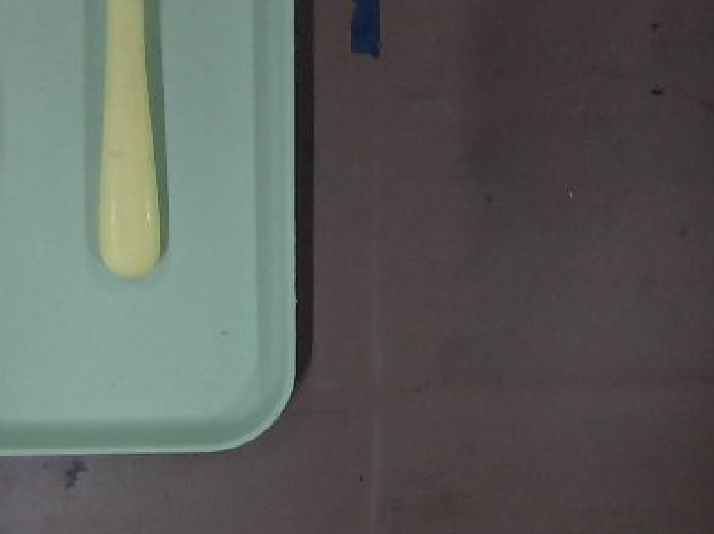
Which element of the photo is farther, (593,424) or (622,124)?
(593,424)

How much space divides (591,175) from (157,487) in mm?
212

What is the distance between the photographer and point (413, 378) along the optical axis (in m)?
0.338

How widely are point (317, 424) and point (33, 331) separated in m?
0.117

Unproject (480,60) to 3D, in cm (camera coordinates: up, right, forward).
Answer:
(7.6, 4.5, 31.3)

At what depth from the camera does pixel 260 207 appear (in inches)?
12.47

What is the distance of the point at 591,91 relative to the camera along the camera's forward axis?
31.9 cm

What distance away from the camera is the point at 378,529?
0.351 metres

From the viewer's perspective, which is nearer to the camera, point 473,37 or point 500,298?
point 473,37

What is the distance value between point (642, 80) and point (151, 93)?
0.597ft

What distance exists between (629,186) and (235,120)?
152 millimetres

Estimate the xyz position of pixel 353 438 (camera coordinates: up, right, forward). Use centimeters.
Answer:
(-7.0, -0.2, 34.1)

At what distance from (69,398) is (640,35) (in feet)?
0.845

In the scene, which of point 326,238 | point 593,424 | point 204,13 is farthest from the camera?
point 593,424

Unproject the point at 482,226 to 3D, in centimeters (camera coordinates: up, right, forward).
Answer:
(1.6, 4.8, 32.7)

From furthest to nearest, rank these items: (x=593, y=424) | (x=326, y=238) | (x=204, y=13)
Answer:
1. (x=593, y=424)
2. (x=326, y=238)
3. (x=204, y=13)

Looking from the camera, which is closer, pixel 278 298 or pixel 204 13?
pixel 204 13

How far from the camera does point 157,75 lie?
0.994 feet

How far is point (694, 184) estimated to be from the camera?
33.1 centimetres

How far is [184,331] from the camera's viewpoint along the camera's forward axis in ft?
1.063

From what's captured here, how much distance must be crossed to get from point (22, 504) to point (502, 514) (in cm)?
19.8

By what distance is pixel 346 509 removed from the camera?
0.348 meters

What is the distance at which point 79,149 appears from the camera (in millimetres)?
306
